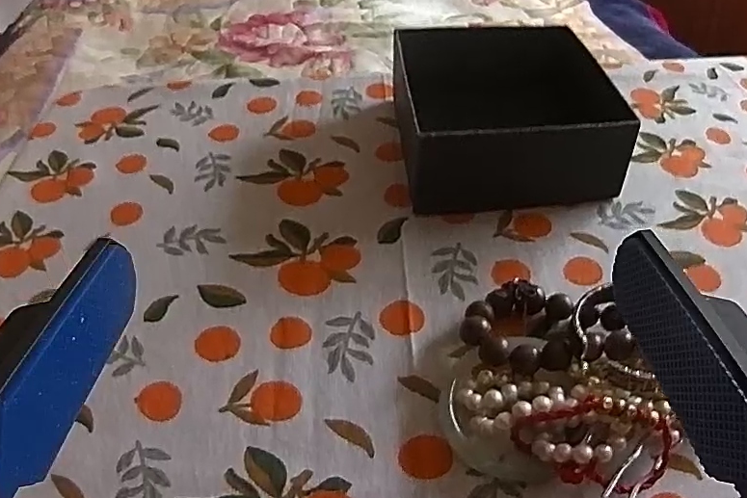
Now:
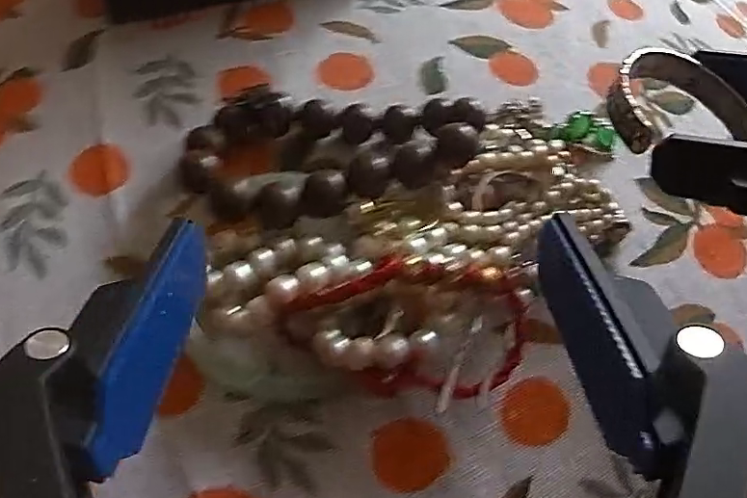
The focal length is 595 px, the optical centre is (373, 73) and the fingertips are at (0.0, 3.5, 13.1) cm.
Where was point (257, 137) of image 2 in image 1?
[518, 313]
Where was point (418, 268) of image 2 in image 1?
[610, 405]
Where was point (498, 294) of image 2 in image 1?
[658, 429]
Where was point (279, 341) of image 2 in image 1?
[510, 443]
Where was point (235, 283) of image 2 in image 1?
[490, 403]
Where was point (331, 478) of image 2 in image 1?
out of view
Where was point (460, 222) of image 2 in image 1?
[642, 382]
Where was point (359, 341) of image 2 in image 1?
[562, 445]
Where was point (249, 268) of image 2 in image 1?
[500, 394]
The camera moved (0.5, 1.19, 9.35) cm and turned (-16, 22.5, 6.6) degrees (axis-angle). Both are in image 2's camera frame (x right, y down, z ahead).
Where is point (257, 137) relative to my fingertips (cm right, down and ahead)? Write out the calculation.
In image 1: (518, 313)
Lens distortion: too large to triangulate
Estimated depth ≈ 19.0 cm
Right of the camera = (x - centre x) · depth / focal length = (257 - 373) · 19.0 / 595 = -3.7 cm
Down from the camera = (y - centre y) · depth / focal length = (137 - 73) · 19.0 / 595 = 2.0 cm
Offset = (right, down, depth) - fingertips = (-3.7, 2.0, 19.0) - (0.0, 3.5, 13.1) = (-3.7, -1.5, 5.9) cm
Would closing now pinch that exact spot? no
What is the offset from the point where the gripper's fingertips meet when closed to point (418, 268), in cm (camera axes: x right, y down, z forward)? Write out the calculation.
In image 1: (610, 405)
Lens distortion: too large to triangulate
Estimated depth ≈ 13.5 cm
Right of the camera ≈ 1.1 cm
Down from the camera ≈ 4.6 cm
Offset = (right, down, depth) - fingertips = (1.1, 4.6, 13.5) - (0.0, 3.5, 13.1) = (1.1, 1.1, 0.4) cm
Would closing now pinch that exact spot? maybe
